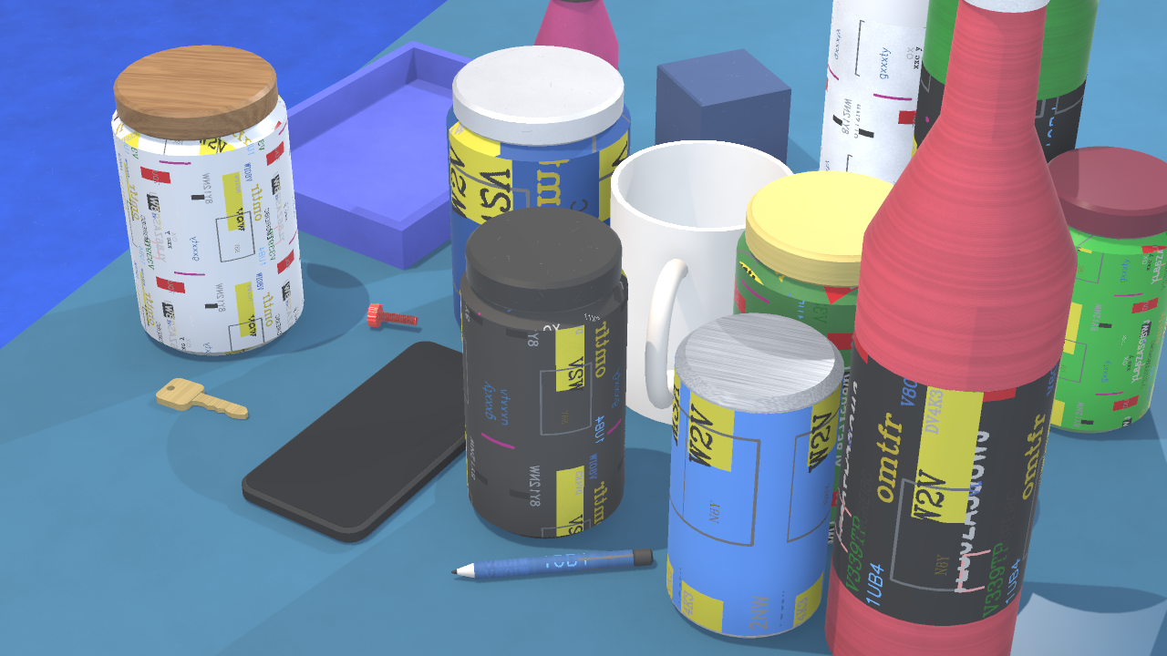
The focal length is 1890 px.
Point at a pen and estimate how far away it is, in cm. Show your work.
Pixel: (557, 564)
Endpoints: (451, 572), (652, 556)
Span in the image = √((652 − 451)² + (572 − 556)²) = 202 px
Actual span ≈ 8.6 cm
Depth = focal length × actual span ÷ span in the image = 1890 × 8.6 ÷ 202 = 80.5 cm
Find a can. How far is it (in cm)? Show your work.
Pixel: (752, 473)
Endpoints: (743, 637), (762, 314)
Span in the image = √((762 − 743)² + (637 − 314)²) = 324 px
Actual span ≈ 13.3 cm
Depth = focal length × actual span ÷ span in the image = 1890 × 13.3 ÷ 324 = 77.6 cm
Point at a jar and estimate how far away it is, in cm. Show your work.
Pixel: (544, 371)
Endpoints: (543, 207), (543, 538)
Span in the image = 538 − 207 = 331 px
Actual span ≈ 14.4 cm
Depth = focal length × actual span ÷ span in the image = 1890 × 14.4 ÷ 331 = 82.2 cm
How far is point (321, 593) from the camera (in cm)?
80.1
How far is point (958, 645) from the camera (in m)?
0.734
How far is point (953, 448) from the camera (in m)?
0.681
